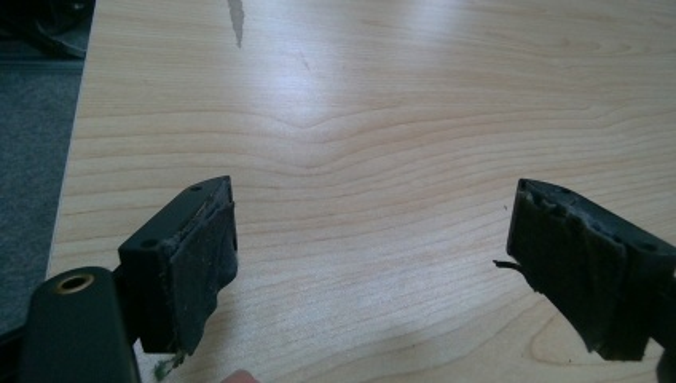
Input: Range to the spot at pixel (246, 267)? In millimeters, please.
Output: The depth is 115 mm.
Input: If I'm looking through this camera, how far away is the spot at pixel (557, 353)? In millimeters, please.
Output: Around 123 mm.
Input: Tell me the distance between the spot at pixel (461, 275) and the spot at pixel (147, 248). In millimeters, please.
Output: About 111 mm apart.
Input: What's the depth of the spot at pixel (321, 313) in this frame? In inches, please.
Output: Its depth is about 4.4 in.
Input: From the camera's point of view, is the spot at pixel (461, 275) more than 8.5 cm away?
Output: yep
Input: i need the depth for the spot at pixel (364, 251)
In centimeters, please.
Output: Somewhere near 13.0 cm.
